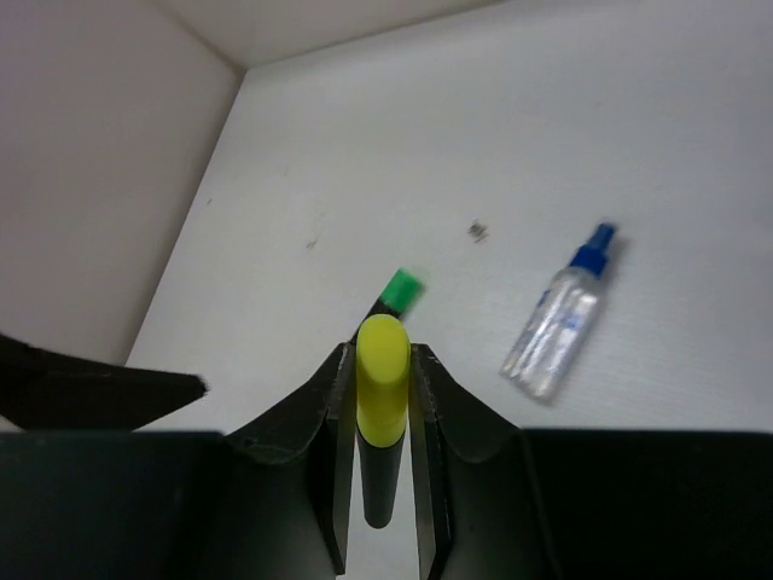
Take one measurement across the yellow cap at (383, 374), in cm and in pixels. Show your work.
True size ≈ 4.0 cm
Endpoints: (383, 314), (383, 446)
Apparent size = 446 - 314 = 132 px
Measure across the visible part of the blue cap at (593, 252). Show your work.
True size ≈ 3.7 cm
Endpoints: (585, 269), (608, 222)
Apparent size = √((608 - 585)² + (269 - 222)²) = 52 px
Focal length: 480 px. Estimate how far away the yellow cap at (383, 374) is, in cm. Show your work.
Depth = focal length × true size / apparent size = 480 × 4.0 / 132 = 14.5 cm
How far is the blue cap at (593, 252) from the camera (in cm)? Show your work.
Depth = focal length × true size / apparent size = 480 × 3.7 / 52 = 34.2 cm
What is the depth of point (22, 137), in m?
0.558
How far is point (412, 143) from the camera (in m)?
0.491
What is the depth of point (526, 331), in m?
0.330
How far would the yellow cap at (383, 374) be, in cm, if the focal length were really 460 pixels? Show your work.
Depth = focal length × true size / apparent size = 460 × 4.0 / 132 = 13.9 cm
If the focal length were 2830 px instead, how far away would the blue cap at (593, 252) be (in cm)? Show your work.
Depth = focal length × true size / apparent size = 2830 × 3.7 / 52 = 201.4 cm
